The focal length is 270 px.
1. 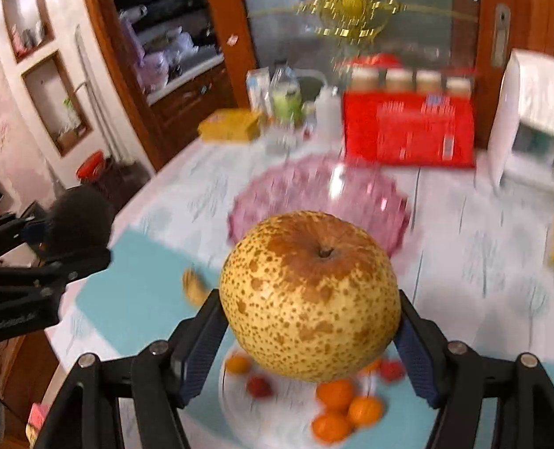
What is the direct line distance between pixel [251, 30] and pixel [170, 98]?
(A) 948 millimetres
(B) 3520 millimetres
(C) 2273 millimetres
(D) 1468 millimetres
A
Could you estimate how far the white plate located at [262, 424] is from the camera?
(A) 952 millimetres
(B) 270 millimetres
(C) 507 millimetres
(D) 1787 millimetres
B
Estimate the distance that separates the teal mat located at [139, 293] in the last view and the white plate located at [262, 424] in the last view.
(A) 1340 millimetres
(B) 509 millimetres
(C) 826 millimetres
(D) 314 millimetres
D
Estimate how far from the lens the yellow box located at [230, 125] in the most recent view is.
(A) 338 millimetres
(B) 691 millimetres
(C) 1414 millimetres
B
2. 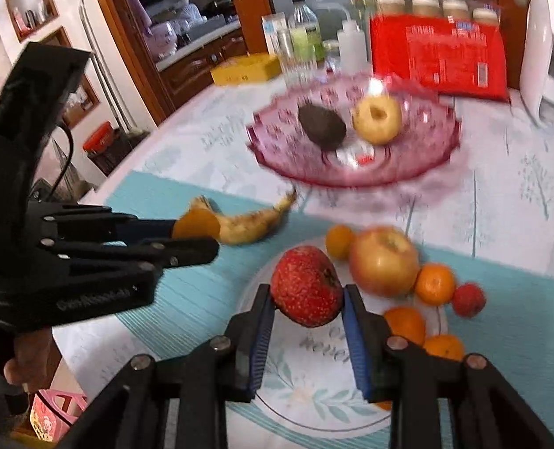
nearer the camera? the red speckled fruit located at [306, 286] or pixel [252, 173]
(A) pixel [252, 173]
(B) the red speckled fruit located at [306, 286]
B
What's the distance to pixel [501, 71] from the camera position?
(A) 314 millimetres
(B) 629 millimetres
A
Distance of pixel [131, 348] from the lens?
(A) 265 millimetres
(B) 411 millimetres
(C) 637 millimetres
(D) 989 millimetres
A
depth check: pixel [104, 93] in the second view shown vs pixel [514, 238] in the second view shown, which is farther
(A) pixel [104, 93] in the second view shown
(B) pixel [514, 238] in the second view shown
A
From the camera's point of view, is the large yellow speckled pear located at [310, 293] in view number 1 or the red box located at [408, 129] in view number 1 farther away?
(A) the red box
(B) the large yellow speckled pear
A
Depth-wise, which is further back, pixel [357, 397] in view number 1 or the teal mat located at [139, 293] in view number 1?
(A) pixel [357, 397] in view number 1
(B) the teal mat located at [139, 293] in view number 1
B
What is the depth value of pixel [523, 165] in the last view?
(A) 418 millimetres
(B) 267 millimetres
B
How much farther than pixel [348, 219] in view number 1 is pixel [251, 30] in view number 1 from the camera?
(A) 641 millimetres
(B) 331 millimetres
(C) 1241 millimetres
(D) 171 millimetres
D
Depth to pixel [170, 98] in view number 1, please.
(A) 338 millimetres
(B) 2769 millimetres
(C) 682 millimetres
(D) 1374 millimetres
D
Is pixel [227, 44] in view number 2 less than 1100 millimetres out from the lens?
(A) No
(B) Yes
A
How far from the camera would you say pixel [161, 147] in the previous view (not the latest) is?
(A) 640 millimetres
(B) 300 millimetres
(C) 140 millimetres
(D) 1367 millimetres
D
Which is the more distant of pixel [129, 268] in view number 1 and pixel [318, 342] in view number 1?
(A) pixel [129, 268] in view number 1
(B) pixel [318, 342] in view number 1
A
